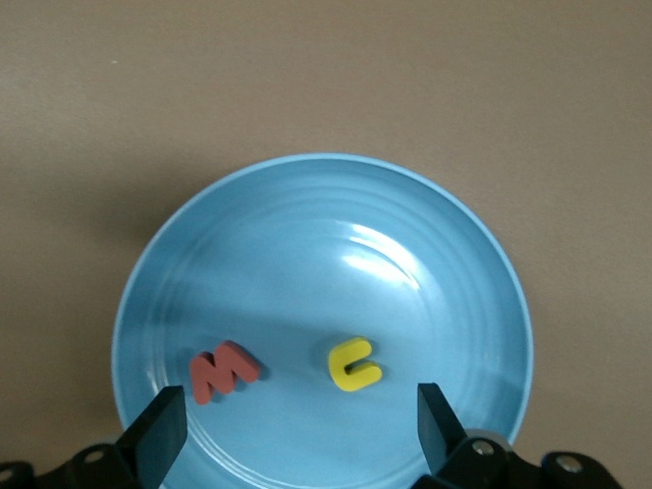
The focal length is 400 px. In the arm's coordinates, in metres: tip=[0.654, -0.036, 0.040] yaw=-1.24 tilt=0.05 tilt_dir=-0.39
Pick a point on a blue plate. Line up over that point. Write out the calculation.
Blue plate: at (336, 256)
Spot straight below the gripper: (303, 355)
Offset right in the image ≈ 0.018 m
Offset up in the image ≈ 0.051 m
Image right, in the arm's axes = (cos(yaw), sin(yaw)) = (cos(-1.24), sin(-1.24)) = (0.325, -0.946)
Image up, in the arm's axes = (-sin(yaw), cos(yaw)) = (0.946, 0.325)
Move = offset right × image right + offset up × image up = 0.018 × (0.325, -0.946) + 0.051 × (0.946, 0.325) = (0.054, 0.000) m
New position = tip + move = (0.654, -0.036) + (0.054, 0.000) = (0.708, -0.036) m
Length of the move = √(0.054² + 0.000²) = 0.054 m
Lined up already (within 0.02 m)? 0.054 ≥ 0.02, so no
